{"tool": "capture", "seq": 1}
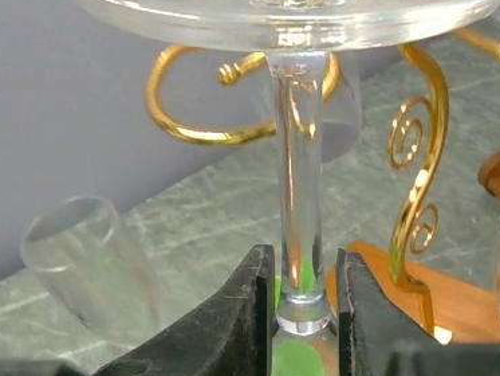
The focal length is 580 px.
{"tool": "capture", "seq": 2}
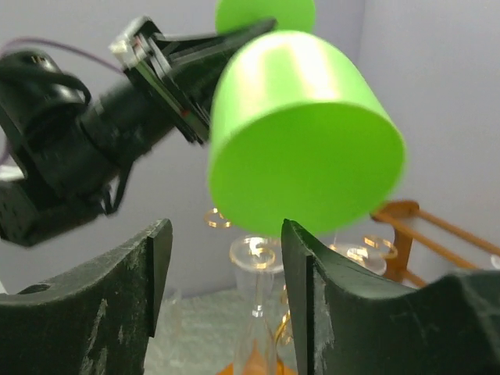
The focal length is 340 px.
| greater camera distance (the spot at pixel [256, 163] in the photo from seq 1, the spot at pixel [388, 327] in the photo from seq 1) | the spot at pixel [256, 163] in the photo from seq 1 |
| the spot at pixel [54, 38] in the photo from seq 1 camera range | 22.0 in |
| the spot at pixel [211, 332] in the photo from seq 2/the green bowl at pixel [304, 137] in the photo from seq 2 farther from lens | the spot at pixel [211, 332] in the photo from seq 2 |
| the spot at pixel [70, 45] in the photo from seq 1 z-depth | 22.4 in |
